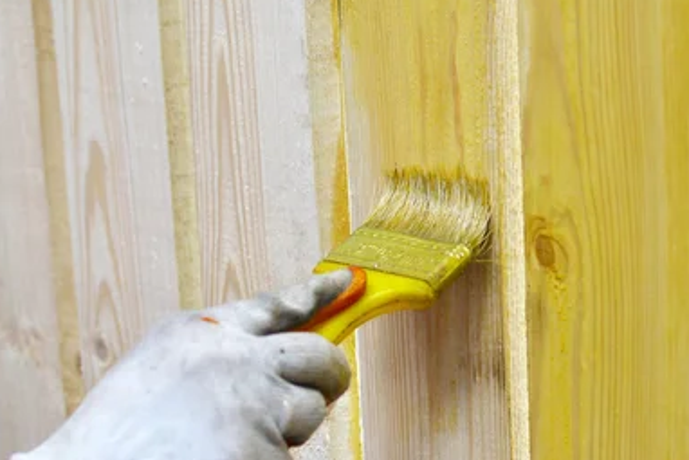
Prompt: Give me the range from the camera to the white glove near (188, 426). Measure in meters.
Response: Approx. 0.853 m.

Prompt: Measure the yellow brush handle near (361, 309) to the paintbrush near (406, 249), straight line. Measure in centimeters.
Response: Approx. 4.3 cm.

